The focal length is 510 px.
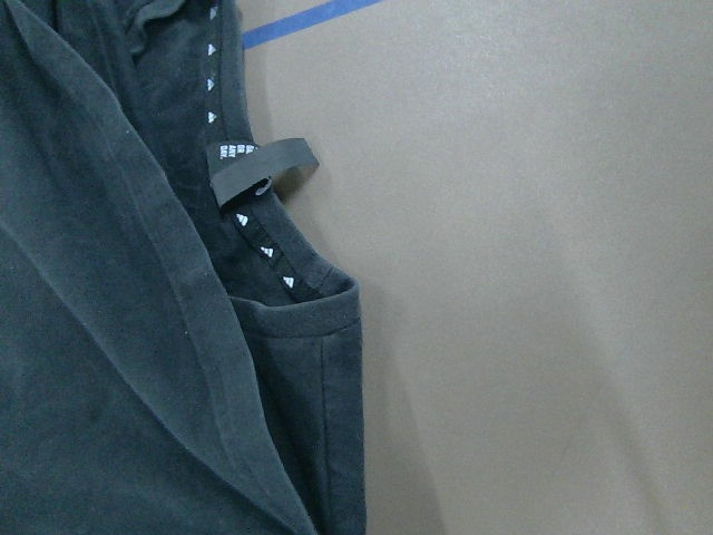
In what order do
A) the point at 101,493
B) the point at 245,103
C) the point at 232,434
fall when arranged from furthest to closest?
the point at 245,103
the point at 101,493
the point at 232,434

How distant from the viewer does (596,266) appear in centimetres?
22.6

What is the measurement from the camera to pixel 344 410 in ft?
0.728

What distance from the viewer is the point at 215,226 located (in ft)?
0.821

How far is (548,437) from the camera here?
218 mm

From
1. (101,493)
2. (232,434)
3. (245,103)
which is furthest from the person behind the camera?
(245,103)

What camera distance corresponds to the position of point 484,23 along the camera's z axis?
252mm

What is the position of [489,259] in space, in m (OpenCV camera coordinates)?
(0.060, -0.003, 0.234)

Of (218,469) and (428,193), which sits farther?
(428,193)

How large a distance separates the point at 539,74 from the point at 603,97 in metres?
0.031

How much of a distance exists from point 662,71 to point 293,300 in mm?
199

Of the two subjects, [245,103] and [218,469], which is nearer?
[218,469]

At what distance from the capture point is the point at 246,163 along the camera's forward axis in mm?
243

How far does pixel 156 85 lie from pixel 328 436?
0.650ft

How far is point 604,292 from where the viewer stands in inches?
8.80

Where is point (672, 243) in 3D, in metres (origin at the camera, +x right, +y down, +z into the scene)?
(0.136, -0.010, 0.222)

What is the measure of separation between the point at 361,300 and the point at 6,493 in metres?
0.191

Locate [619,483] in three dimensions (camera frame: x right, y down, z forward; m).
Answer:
(0.107, 0.089, 0.211)

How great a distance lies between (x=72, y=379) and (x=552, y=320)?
0.226 metres

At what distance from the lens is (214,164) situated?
0.250 metres

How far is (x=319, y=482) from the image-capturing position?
0.218 m

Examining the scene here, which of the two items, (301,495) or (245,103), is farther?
(245,103)

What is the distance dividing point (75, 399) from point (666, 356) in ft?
0.877
